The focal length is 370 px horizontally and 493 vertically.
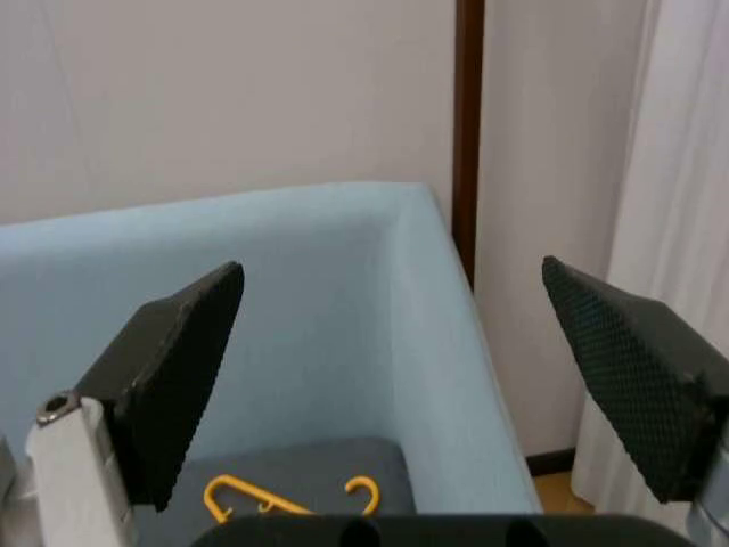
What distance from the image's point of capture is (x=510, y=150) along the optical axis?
2.448 ft

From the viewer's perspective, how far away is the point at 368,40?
2.245 feet

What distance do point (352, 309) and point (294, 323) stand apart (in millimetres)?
109

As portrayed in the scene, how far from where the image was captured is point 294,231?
25.57 inches

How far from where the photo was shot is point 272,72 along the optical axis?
0.682m

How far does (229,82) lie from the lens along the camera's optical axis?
0.683 m

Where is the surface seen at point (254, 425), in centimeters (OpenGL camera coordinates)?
(-21.2, -22.3, -73.3)

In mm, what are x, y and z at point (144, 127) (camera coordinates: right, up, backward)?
(-407, 210, -688)

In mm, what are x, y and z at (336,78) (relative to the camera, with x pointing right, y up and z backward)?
(-46, 278, -690)

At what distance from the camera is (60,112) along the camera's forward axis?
0.669 metres

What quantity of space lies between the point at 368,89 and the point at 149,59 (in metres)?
0.397

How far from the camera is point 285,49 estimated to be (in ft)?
2.211

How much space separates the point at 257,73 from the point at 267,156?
0.113m

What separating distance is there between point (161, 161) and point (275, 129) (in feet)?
0.743

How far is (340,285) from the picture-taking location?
679mm

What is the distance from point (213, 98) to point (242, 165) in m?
0.103

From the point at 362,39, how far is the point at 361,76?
0.049 meters

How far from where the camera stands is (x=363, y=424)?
0.744m
